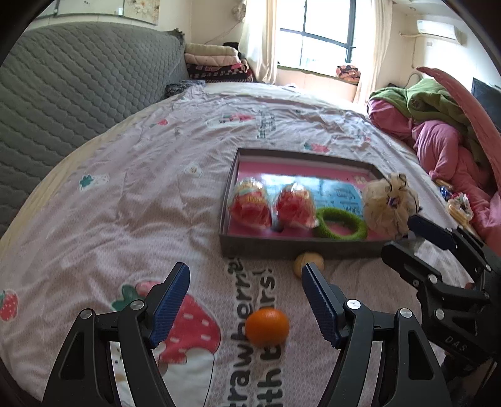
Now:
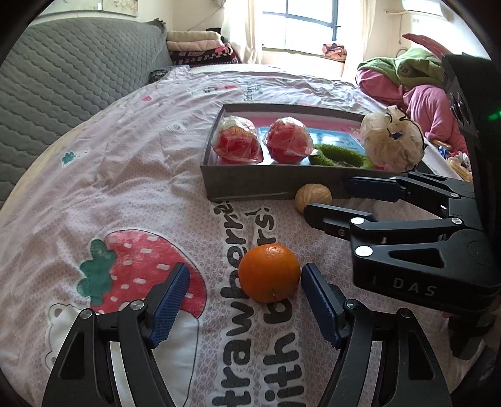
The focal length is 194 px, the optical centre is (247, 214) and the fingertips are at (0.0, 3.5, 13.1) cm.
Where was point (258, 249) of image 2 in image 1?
[260, 312]
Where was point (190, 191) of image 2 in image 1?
[207, 248]
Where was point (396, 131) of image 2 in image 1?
[394, 196]
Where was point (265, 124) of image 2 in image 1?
[276, 171]
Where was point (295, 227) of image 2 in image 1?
[291, 289]
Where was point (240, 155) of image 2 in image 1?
[252, 221]
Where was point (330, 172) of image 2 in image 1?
[326, 244]
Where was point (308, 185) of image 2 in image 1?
[306, 255]
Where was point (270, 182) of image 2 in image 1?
[274, 248]
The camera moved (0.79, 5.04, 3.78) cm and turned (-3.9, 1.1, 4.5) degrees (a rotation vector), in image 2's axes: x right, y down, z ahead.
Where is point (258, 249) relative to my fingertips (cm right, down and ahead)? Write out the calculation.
In image 1: (260, 312)
Lens distortion: too large to triangulate
Estimated depth ≈ 11.4 cm
Right of the camera = (x − centre x) × depth / focal length = (258 − 247) × 11.4 / 194 = 0.6 cm
Down from the camera = (y − centre y) × depth / focal length = (249 − 214) × 11.4 / 194 = 2.1 cm
From the fingertips = (right, down, depth) − fingertips = (0.6, 2.1, 11.4) − (0.0, 3.5, 13.1) = (0.6, -1.4, -1.7) cm
Between the fingers? maybe
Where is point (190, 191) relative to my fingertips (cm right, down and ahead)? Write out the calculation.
In image 1: (207, 248)
Lens distortion: small
Without the rotation = (207, 248) rotated by (3.9, -1.1, -4.5) degrees = (206, 238)
Shift in y = 238 − 191 = 47 px
Pixels from centre = 238 − 214 = 24 px
Depth = (focal length × move down − pixels from centre × move ahead) / shift = (194 × 5.04 − 24 × 3.78) / 47 = (977.76 − 90.72) / 47 = 887.04 / 47 = 18.9 cm
Right of the camera ≈ -5.8 cm
Down from the camera ≈ -2.3 cm
From the fingertips = (right, down, depth) − fingertips = (-5.8, -2.3, 18.9) − (0.0, 3.5, 13.1) = (-5.8, -5.8, 5.8) cm
Between the fingers? no
